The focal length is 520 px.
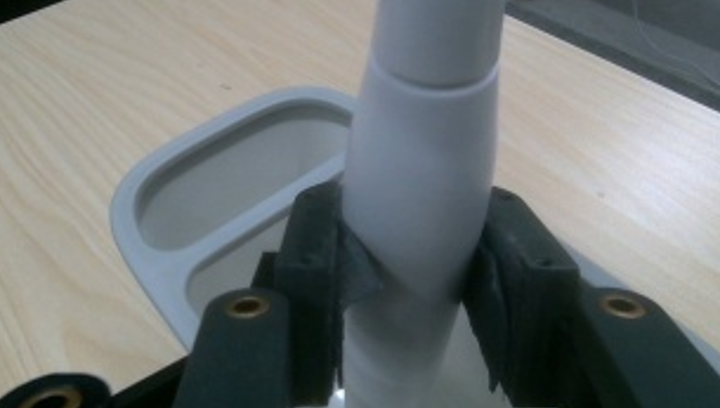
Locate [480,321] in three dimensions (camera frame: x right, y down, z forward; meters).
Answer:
(0.020, 0.020, 0.087)

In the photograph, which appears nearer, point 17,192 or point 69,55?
point 17,192

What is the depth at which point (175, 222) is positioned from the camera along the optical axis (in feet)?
0.46

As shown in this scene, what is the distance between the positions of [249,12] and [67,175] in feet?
0.60

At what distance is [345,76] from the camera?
1.100 feet

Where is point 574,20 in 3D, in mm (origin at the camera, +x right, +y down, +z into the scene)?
(642, -552, 1519)

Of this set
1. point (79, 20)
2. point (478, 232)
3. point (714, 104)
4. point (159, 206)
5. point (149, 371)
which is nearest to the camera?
point (478, 232)

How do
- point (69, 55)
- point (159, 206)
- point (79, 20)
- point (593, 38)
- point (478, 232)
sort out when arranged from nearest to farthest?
point (478, 232)
point (159, 206)
point (69, 55)
point (79, 20)
point (593, 38)

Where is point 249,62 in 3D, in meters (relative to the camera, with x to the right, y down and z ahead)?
(-0.075, -0.096, 0.345)

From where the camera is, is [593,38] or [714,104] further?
[593,38]

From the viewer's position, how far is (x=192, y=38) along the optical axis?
14.26 inches

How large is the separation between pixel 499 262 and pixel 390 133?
2.8cm

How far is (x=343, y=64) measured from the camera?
34.2 centimetres

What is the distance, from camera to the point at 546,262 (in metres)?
0.07

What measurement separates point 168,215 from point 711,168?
29.0 cm

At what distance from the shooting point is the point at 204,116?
0.31 metres

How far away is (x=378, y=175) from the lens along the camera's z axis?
0.08 meters

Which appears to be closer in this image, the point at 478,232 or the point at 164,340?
the point at 478,232

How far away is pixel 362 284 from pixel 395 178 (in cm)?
1.9

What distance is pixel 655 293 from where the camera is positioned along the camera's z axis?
0.781 ft

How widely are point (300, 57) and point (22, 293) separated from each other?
214 mm

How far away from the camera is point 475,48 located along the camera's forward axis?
0.219 ft

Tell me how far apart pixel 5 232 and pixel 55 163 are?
0.05m
